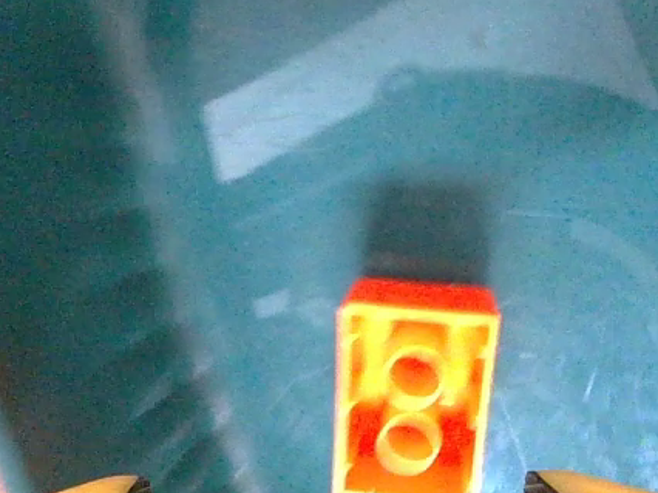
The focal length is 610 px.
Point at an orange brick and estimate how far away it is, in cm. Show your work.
Position in the image: (417, 342)
Endpoints: (337, 389), (489, 407)
Size in pixels = √((489 - 337)² + (407 - 389)²) = 153 px
Physical size ≈ 3.2 cm
Depth = focal length × physical size / size in pixels = 610 × 3.2 / 153 = 12.8 cm
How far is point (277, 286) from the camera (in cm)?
15.3
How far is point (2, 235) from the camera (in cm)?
11.2
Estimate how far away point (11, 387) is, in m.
0.108
